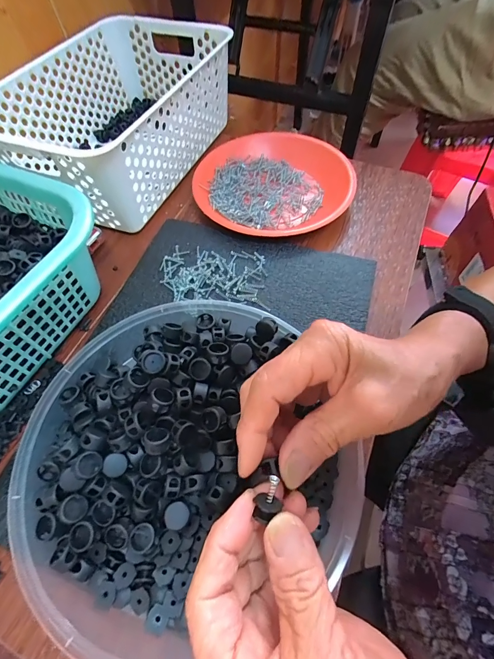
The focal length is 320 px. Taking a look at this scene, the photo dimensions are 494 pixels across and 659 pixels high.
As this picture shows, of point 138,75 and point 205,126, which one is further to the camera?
point 138,75

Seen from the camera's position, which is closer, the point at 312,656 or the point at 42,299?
the point at 312,656

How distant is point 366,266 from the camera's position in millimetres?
334

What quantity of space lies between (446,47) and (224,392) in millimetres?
633

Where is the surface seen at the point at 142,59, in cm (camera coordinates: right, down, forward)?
(-15.6, -40.3, 46.6)

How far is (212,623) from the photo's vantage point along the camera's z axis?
12.8cm

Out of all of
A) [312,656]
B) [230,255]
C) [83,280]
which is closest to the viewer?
[312,656]

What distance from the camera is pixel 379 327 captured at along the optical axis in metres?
0.317

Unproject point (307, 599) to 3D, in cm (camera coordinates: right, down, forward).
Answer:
(2.5, 10.9, 13.2)

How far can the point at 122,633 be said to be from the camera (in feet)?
0.621

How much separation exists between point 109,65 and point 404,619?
748 mm

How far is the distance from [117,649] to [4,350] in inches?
8.17

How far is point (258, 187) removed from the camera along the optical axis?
40.7cm

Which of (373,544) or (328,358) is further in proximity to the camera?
(373,544)

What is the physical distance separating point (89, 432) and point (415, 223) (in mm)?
398

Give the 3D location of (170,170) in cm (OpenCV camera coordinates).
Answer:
(-9.4, -19.7, 38.9)

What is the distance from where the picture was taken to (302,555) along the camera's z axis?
0.466 feet

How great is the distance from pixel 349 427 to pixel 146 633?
17.2cm

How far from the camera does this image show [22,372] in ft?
0.914

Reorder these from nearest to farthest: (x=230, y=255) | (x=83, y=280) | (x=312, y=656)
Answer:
1. (x=312, y=656)
2. (x=83, y=280)
3. (x=230, y=255)

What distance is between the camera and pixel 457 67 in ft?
1.729

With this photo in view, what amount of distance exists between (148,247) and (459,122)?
0.658 meters

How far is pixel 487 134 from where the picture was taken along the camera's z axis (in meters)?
0.611
